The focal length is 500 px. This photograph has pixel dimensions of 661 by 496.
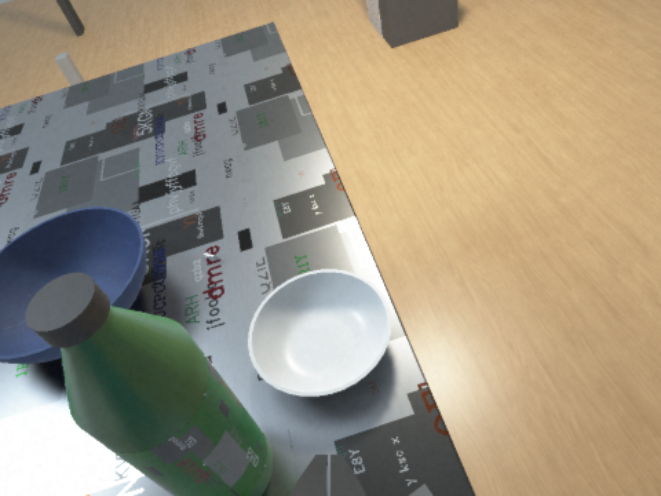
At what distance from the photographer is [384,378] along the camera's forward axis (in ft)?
1.250

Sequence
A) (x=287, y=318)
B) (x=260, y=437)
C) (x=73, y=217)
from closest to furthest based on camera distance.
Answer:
(x=260, y=437) < (x=287, y=318) < (x=73, y=217)

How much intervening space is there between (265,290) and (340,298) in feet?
0.254

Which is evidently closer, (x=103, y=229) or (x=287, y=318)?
(x=287, y=318)

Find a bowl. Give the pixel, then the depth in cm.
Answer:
(320, 332), 41.4 cm

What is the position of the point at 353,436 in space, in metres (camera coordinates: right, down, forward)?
(0.016, 0.132, 0.357)

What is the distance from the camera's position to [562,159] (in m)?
1.517

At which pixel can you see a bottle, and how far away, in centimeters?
(153,398), 23.4 centimeters

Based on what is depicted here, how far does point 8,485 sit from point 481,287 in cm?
109.1

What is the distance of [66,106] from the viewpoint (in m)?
0.799

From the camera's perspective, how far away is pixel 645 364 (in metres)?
1.069

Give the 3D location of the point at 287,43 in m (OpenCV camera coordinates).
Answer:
(-0.212, -0.998, 2.418)

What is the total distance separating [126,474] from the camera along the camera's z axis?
372 millimetres

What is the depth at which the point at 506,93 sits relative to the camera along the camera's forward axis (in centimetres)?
179.4

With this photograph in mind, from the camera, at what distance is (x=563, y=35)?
196.9cm

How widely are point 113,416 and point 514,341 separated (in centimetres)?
107.7

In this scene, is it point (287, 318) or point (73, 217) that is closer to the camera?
point (287, 318)

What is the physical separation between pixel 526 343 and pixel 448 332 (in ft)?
0.574

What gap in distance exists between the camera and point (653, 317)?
113.2 centimetres
